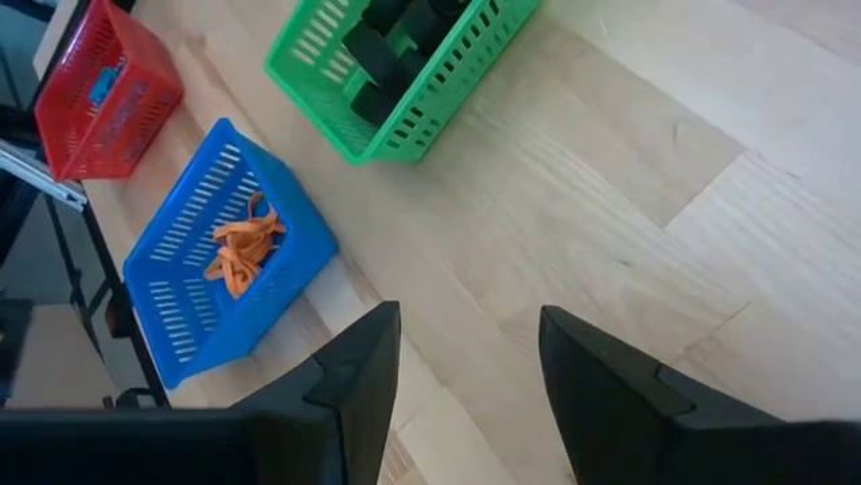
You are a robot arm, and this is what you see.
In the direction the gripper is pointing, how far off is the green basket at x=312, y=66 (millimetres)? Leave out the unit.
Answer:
211
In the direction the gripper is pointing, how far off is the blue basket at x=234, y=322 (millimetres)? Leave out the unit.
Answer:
140
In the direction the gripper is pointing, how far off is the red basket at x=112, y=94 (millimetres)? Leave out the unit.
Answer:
294
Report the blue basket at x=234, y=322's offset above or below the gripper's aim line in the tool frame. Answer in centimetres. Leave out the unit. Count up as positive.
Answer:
-8.4
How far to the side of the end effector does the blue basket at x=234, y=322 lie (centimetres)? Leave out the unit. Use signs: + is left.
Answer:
13.3
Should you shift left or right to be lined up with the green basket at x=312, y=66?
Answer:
left
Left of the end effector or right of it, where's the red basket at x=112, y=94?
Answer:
left
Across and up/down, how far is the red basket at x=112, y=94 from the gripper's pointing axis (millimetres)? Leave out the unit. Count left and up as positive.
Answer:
[284, 46]
